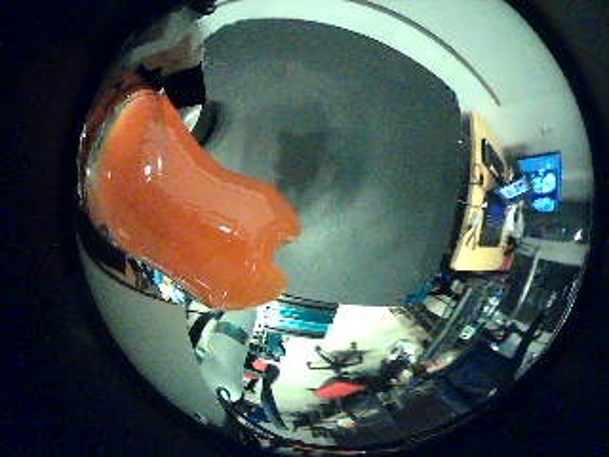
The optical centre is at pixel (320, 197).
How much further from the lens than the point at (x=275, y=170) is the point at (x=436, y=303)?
80.4 centimeters

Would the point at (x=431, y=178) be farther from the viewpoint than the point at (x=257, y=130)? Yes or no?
yes

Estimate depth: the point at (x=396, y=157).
35.9 centimeters

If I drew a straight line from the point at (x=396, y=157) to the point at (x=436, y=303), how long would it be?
185.2 centimeters

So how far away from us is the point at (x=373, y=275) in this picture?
32.9 centimeters

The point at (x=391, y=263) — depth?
33.7 centimeters

